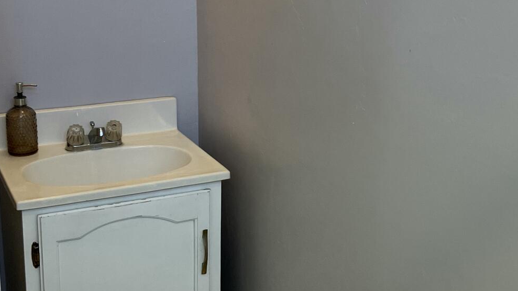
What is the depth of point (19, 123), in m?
2.137
